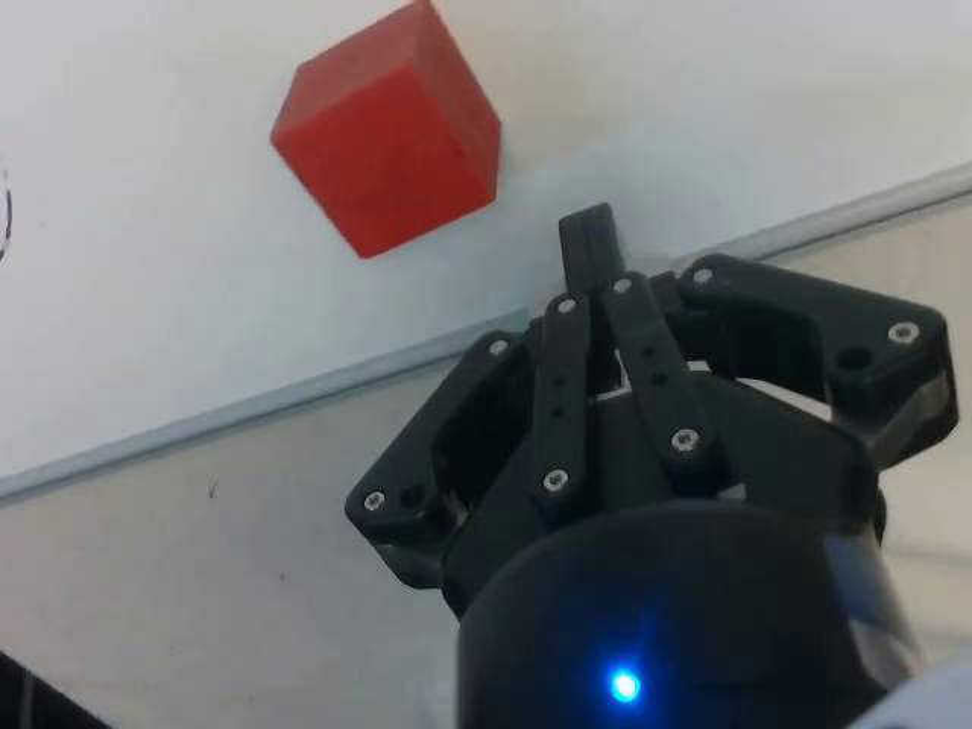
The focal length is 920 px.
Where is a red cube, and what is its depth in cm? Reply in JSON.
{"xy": [386, 129], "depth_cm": 26.5}
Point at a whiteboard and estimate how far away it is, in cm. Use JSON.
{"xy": [184, 296], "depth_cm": 37.7}
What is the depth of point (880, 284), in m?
0.360
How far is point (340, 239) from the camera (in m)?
0.353
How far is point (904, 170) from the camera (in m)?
0.322
